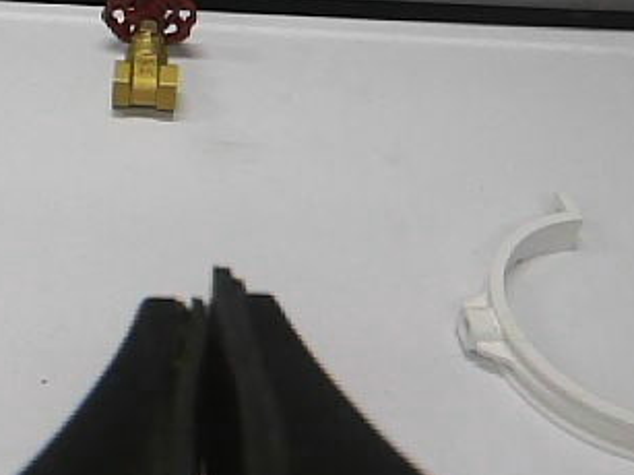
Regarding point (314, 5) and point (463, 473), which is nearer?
point (463, 473)

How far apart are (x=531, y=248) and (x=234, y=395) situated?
40.8cm

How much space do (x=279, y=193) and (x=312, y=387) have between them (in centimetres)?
40.7

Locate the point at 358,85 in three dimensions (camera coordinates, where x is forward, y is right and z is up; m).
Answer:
(0.577, 0.024, 0.086)

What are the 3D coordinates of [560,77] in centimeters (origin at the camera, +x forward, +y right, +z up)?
(61.5, 14.4, 9.6)

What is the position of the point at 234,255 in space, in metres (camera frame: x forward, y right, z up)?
(0.467, -0.038, -0.008)

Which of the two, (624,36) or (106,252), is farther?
(624,36)

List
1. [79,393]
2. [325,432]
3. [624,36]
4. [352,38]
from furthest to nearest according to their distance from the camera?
[624,36] > [352,38] > [79,393] > [325,432]

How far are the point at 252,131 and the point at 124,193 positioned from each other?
85 millimetres

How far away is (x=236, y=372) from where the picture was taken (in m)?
0.10

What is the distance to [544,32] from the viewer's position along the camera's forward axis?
64.8cm

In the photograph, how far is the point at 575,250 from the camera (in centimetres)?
50.9

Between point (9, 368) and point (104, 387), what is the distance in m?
0.32

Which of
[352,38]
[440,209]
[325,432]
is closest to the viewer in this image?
[325,432]

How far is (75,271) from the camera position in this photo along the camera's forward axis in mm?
442

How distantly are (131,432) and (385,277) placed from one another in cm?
38.9

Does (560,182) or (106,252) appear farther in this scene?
(560,182)

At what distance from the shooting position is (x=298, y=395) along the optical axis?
0.10 m

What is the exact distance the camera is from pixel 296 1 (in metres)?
0.62

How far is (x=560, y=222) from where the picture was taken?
0.49 meters

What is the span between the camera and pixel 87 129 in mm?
512

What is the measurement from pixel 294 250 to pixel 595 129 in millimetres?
208

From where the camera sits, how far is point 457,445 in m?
0.42
